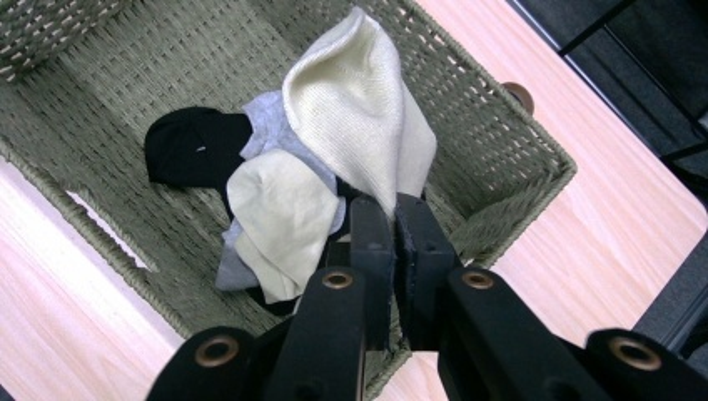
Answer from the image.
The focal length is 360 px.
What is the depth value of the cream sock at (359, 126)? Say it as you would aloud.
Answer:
Twelve centimetres.
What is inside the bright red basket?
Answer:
The basket is a grey-green colour, not red, and it holds some soft fabric items that look like socks.
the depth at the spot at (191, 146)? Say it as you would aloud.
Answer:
Thirty-two centimetres.
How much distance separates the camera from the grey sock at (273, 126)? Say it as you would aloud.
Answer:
Thirty-two centimetres.
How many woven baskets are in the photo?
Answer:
One
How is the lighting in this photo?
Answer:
Bright and fairly even
